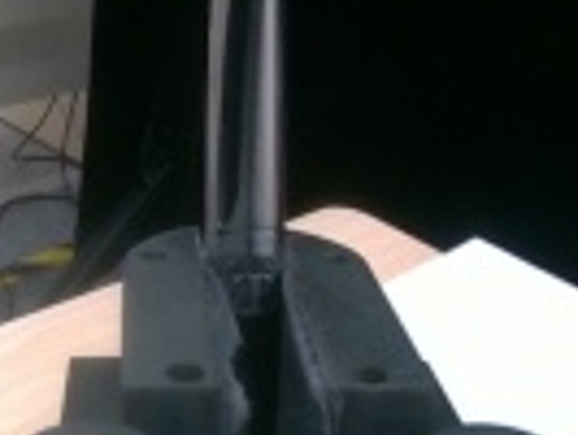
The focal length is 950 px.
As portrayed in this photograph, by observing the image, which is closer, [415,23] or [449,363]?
[449,363]

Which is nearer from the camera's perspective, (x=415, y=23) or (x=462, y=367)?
(x=462, y=367)

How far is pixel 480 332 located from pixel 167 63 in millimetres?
1031

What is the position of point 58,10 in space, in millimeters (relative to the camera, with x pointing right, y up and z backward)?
(-457, 407, -1830)

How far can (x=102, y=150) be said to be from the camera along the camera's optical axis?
1484 mm

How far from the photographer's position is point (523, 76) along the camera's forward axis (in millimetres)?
1307

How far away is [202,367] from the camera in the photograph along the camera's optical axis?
79mm

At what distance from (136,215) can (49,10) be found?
0.516m

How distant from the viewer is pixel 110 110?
57.49 inches

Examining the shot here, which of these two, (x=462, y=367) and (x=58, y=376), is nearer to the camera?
(x=58, y=376)

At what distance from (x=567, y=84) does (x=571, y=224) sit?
0.597ft

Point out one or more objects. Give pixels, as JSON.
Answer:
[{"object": "dark pen", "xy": [241, 58]}]

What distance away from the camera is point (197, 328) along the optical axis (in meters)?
0.085

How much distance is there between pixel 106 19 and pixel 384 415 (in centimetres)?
135.7

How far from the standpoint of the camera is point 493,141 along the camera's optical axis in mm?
1356

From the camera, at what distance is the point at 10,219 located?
199.4 centimetres

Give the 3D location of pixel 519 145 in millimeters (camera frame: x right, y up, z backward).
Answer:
(301, 95, -1331)

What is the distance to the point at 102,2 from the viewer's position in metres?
1.351
